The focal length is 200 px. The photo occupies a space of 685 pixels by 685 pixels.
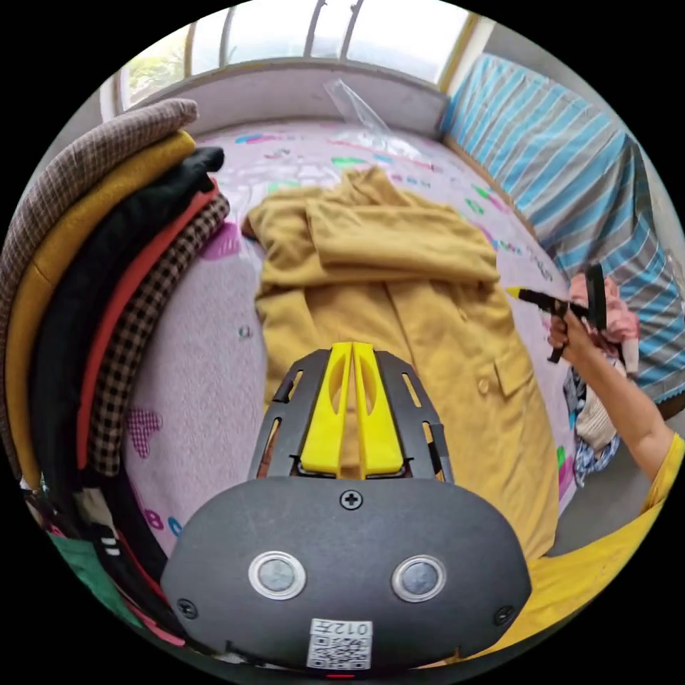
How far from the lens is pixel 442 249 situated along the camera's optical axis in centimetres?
32.7

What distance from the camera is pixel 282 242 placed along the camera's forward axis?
28.7cm

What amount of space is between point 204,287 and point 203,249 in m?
0.108

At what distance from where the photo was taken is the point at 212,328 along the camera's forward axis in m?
0.275

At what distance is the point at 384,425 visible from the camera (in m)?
0.075

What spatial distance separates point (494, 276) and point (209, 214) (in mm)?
592

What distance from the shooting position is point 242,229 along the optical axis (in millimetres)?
334

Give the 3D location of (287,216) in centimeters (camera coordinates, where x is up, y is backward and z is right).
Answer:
(23.2, -30.3, -10.5)

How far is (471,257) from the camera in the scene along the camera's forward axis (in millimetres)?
329

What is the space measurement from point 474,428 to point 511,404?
0.374ft

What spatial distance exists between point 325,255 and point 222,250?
0.226 m

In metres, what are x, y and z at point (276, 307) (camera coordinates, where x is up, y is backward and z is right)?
(0.057, -0.277, -0.103)

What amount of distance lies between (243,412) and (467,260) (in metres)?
0.464

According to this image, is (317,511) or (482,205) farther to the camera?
(482,205)

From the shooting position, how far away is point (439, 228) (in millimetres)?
367

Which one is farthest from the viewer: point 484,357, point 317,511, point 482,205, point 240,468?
point 482,205

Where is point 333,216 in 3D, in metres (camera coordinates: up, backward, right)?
(0.229, -0.308, -0.024)

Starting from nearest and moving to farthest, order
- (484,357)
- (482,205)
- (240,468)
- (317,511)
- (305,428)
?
(317,511)
(305,428)
(240,468)
(484,357)
(482,205)

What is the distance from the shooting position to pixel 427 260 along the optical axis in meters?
0.307

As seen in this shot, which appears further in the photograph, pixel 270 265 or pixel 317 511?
pixel 270 265

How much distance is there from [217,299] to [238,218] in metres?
0.226

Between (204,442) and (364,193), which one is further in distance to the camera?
(364,193)

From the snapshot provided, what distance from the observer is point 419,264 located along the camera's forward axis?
0.307m
